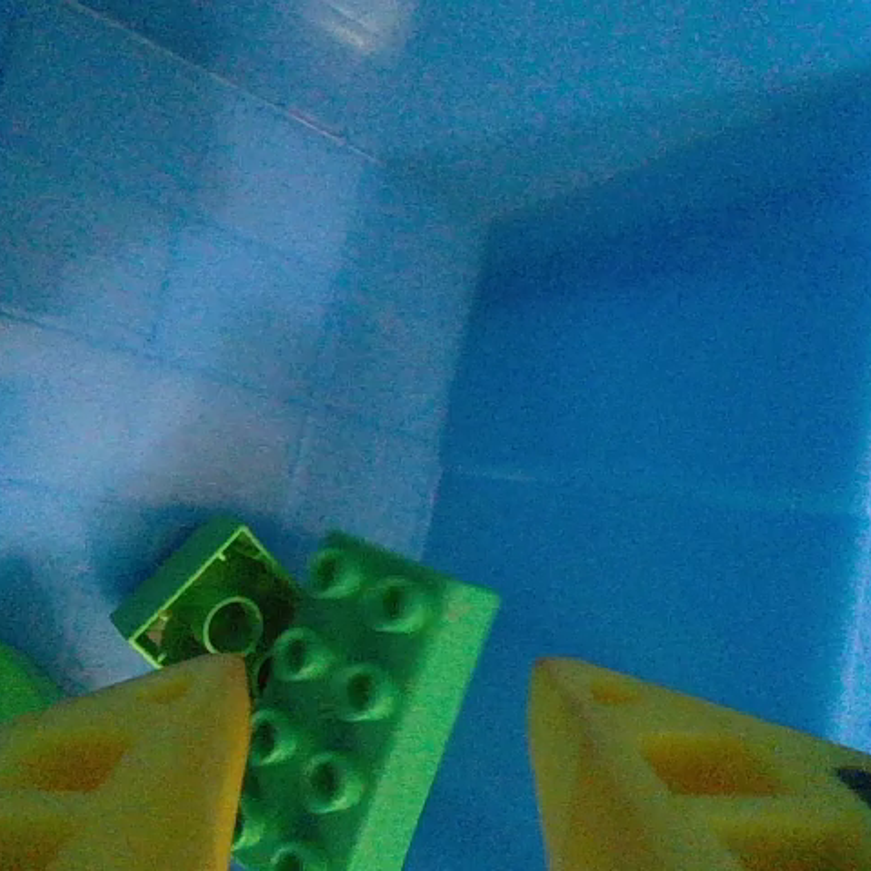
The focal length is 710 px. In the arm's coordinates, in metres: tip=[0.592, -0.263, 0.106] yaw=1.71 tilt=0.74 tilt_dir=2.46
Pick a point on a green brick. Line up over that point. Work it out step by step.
Green brick: pixel (220, 597)
Where the gripper would land: (219, 601)
Error right in the picture ≈ -0.001 m
Error up in the picture ≈ 0.001 m
Picture right, in the arm's axes = (cos(yaw), sin(yaw)) = (cos(1.71), sin(1.71)) = (-0.139, 0.990)
Picture up, in the arm's axes = (-sin(yaw), cos(yaw)) = (-0.990, -0.139)
Move = error right * picture right + error up * picture up = -0.001 * (-0.139, 0.990) + 0.001 * (-0.990, -0.139) = (-0.001, -0.001) m
New position = tip + move = (0.592, -0.263) + (-0.001, -0.001) = (0.591, -0.264) m
Distance to move = sqrt((-0.001)^2 + (-0.001)^2) = 0.001 m
Lined up to begin with (within 0.02 m)? 0.001 < 0.02, so yes
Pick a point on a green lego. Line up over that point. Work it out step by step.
Green lego: pixel (372, 663)
Where the gripper would land: (219, 601)
Error right in the picture ≈ 0.017 m
Error up in the picture ≈ -0.007 m
Picture right, in the arm's axes = (cos(yaw), sin(yaw)) = (cos(1.71), sin(1.71)) = (-0.139, 0.990)
Picture up, in the arm's axes = (-sin(yaw), cos(yaw)) = (-0.990, -0.139)
Move = error right * picture right + error up * picture up = 0.017 * (-0.139, 0.990) + (-0.007) * (-0.990, -0.139) = (0.005, 0.018) m
New position = tip + move = (0.592, -0.263) + (0.005, 0.018) = (0.597, -0.245) m
Distance to move = sqrt(0.005^2 + 0.018^2) = 0.019 m
Lined up to begin with (within 0.02 m)? 0.019 < 0.02, so yes
